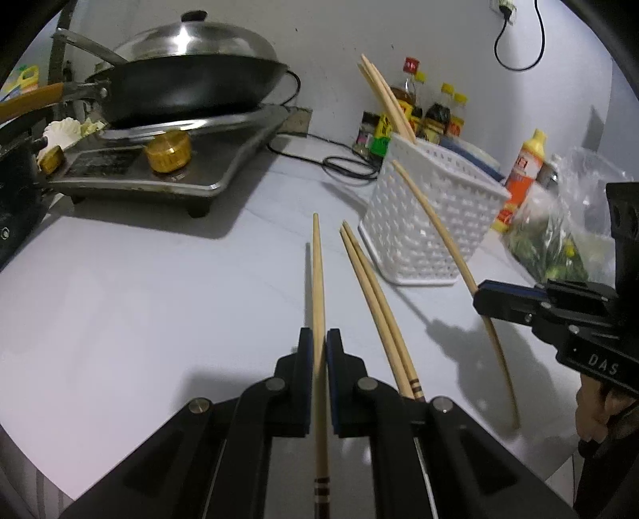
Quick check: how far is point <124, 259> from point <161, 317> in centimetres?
around 8.4 cm
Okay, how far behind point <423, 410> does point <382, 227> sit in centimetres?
around 15.5 cm
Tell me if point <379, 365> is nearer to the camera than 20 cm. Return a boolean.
true
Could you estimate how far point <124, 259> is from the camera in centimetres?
around 17.4 cm
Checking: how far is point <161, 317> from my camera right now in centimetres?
around 14.7 cm
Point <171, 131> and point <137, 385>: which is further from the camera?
point <171, 131>
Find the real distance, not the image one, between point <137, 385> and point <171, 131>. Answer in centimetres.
around 19.1 cm
